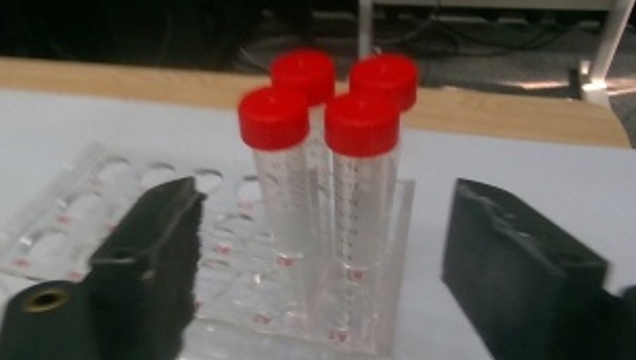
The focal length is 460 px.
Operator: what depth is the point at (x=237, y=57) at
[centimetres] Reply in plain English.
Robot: Measured from the camera, the point at (x=237, y=57) is 190.4 cm away.
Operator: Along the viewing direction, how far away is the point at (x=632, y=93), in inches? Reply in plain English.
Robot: Relative to the camera, the point at (x=632, y=93) sits at a depth of 59.5 in.
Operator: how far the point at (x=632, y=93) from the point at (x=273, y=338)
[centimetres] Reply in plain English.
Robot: The direct distance between the point at (x=632, y=93) and the point at (x=273, y=338) works out to 172.3 cm.
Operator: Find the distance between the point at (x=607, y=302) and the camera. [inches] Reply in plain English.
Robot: The range from the camera to the point at (x=607, y=302) is 2.7 in.
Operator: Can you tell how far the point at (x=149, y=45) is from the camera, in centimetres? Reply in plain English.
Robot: The camera sees the point at (x=149, y=45) at a depth of 150.5 cm.
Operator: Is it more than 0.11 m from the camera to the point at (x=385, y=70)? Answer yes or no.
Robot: Yes.
